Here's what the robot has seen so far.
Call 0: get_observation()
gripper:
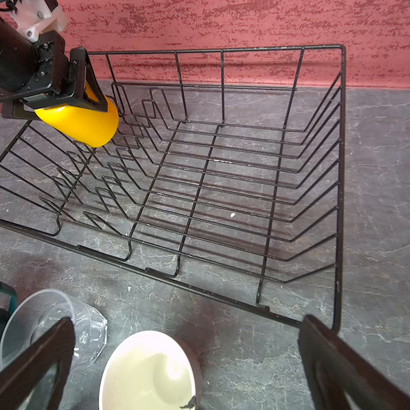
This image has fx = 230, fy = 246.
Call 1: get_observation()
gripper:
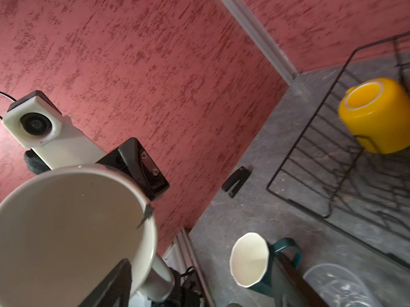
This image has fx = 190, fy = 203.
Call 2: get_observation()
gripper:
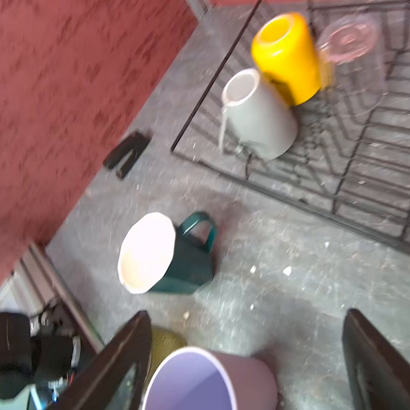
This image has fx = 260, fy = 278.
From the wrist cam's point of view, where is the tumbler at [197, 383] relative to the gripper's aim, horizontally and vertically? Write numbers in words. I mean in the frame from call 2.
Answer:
Left by five centimetres; down by twenty centimetres.
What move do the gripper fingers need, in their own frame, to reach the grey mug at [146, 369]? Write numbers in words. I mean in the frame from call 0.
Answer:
Left by four centimetres; down by nineteen centimetres; forward by nine centimetres.
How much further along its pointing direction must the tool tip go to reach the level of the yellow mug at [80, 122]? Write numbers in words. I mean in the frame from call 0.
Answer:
Twenty-eight centimetres.
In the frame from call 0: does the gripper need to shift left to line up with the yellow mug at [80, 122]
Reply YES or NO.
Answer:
YES.
